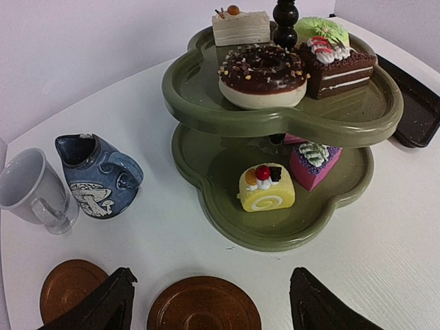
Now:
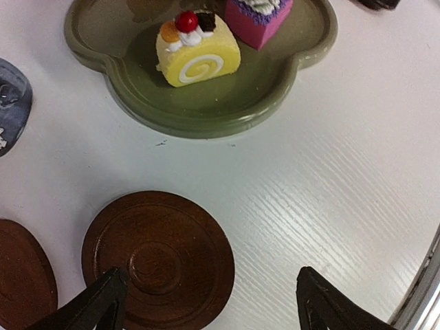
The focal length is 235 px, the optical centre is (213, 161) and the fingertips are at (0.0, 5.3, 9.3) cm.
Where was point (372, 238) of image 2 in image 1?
out of view
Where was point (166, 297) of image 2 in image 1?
out of view
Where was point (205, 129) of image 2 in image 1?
[261, 245]
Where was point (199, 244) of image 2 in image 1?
[239, 319]
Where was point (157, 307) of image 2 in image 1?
out of view
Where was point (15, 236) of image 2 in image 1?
[100, 279]
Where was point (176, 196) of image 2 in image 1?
[233, 284]
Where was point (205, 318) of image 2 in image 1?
out of view
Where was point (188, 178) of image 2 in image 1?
[243, 275]
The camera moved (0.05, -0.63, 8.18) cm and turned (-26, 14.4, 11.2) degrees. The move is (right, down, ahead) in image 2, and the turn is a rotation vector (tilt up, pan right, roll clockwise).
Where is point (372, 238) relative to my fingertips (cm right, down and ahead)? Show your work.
In image 1: out of view, so can't triangulate
Estimated depth ≈ 16.6 cm
Right of the camera ≈ 14.0 cm
Down from the camera ≈ 6.8 cm
From the fingertips = (right, down, depth) - fingertips = (14.0, 6.8, 16.6) - (0.0, 5.3, 9.3) = (14.0, 1.5, 7.3) cm
Between the fingers? no
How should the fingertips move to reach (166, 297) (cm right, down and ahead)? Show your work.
In image 1: out of view, so can't triangulate
Estimated depth ≈ 14.4 cm
Right of the camera ≈ -3.3 cm
Down from the camera ≈ 9.6 cm
From the fingertips = (right, down, depth) - fingertips = (-3.3, 9.6, 14.4) - (0.0, 5.3, 9.3) = (-3.3, 4.3, 5.1) cm
Between the fingers? no
